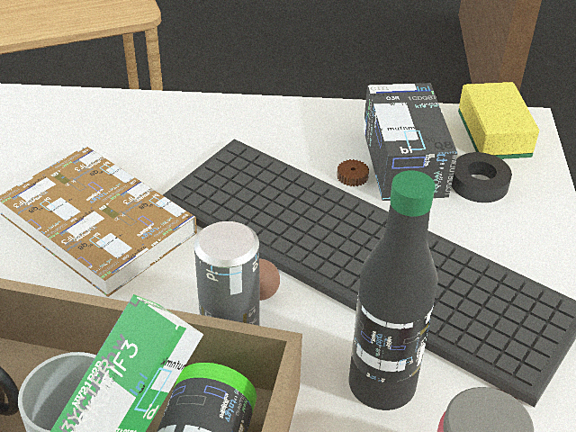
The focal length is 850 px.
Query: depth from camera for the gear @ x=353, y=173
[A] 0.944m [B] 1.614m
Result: A
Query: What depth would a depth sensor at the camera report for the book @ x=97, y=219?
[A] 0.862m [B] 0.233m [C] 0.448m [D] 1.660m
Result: A
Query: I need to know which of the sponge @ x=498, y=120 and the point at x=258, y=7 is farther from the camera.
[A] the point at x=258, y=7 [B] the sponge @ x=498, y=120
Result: A
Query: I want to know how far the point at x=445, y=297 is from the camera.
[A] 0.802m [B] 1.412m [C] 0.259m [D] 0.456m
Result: A
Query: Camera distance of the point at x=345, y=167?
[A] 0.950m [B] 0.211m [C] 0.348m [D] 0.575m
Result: A
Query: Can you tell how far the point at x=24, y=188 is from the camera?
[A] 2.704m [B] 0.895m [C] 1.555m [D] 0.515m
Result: B
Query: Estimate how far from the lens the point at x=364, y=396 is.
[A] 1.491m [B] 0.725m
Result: B
